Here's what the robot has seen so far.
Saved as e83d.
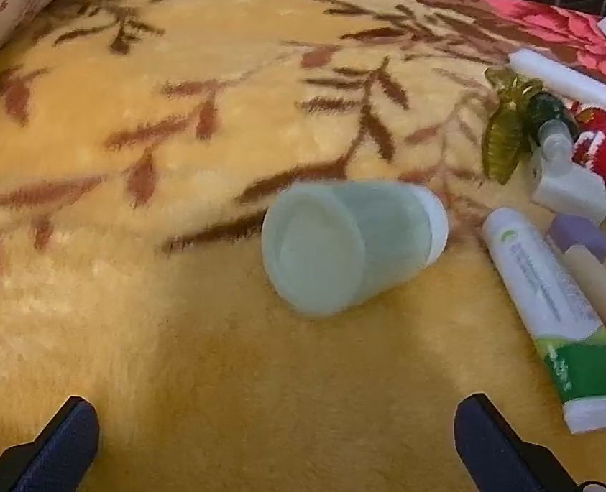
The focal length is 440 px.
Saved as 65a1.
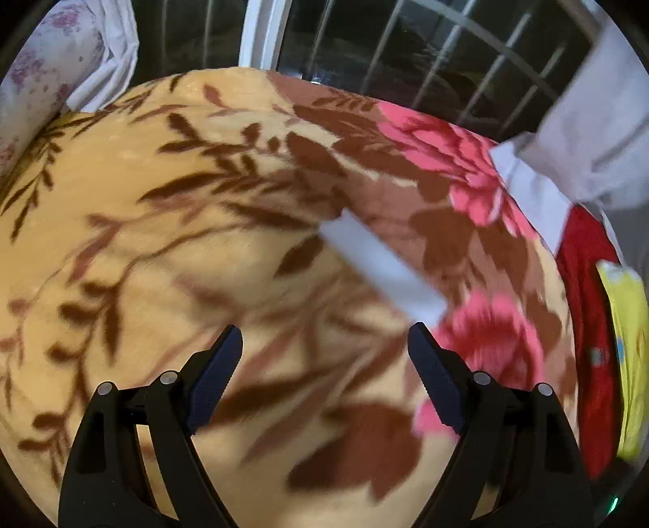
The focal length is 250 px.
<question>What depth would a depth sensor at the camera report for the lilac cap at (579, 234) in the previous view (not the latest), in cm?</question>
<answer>I'd estimate 20.3 centimeters.</answer>
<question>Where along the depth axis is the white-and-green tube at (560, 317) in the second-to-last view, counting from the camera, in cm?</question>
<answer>It's 13.7 centimeters away.</answer>
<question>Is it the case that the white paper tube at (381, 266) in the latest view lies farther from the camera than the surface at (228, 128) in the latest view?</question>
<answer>no</answer>
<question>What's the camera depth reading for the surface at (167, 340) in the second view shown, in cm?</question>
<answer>It's roughly 13.4 centimeters from the lens.</answer>
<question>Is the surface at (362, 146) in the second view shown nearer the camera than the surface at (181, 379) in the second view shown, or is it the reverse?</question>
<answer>Pretty sure it's the surface at (181, 379) in the second view shown.</answer>
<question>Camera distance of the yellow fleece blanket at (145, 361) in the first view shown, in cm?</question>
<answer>It's about 12.5 centimeters away.</answer>
